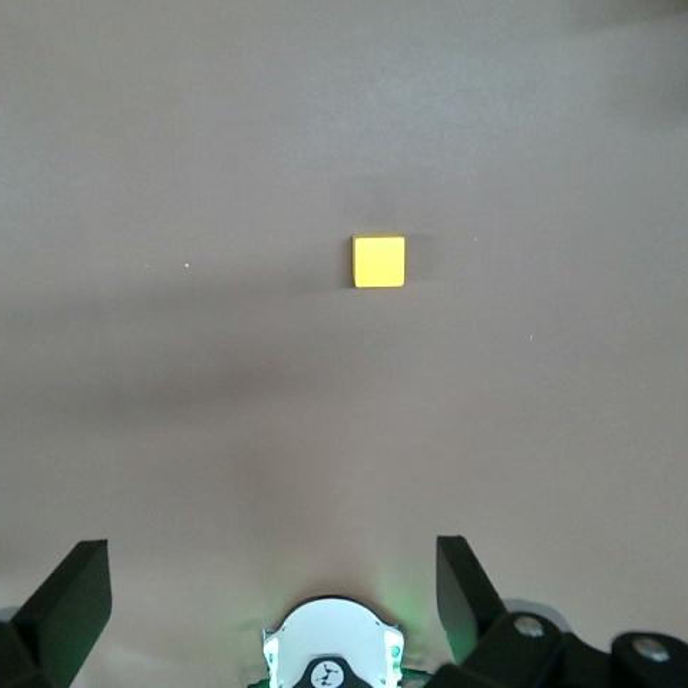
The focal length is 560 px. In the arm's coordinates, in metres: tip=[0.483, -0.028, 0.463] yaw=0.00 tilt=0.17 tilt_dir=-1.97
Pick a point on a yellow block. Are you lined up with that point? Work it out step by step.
Yellow block: pixel (379, 251)
Where the gripper would land: (323, 286)
Gap right in the image ≈ 0.057 m
Gap up in the image ≈ 0.041 m
Image right, in the arm's axes = (cos(yaw), sin(yaw)) = (cos(0.00), sin(0.00)) = (1.000, 0.000)
Image up, in the arm's axes = (-sin(yaw), cos(yaw)) = (0.000, 1.000)
Move = gap right × image right + gap up × image up = 0.057 × (1.000, 0.000) + 0.041 × (0.000, 1.000) = (0.057, 0.041) m
New position = tip + move = (0.483, -0.028) + (0.057, 0.041) = (0.540, 0.013) m
Length of the move = √(0.057² + 0.041²) = 0.070 m
Lined up (within 0.02 m)? 0.070 ≥ 0.02, so no
